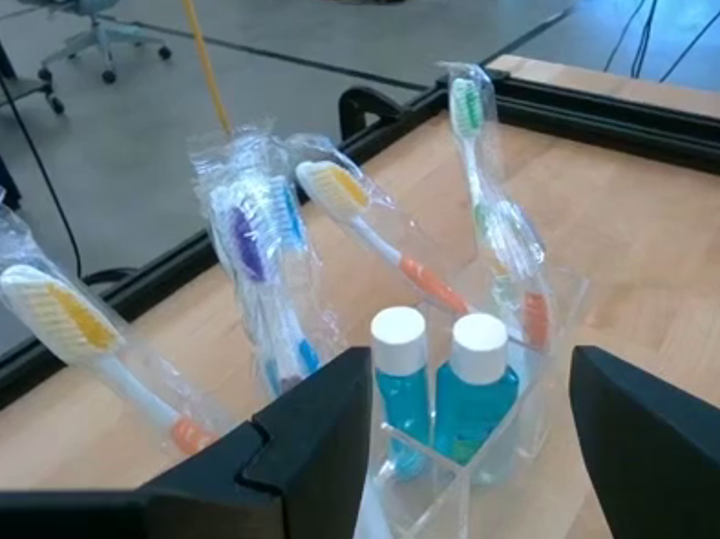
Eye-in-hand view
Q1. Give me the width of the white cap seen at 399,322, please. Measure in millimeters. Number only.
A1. 21

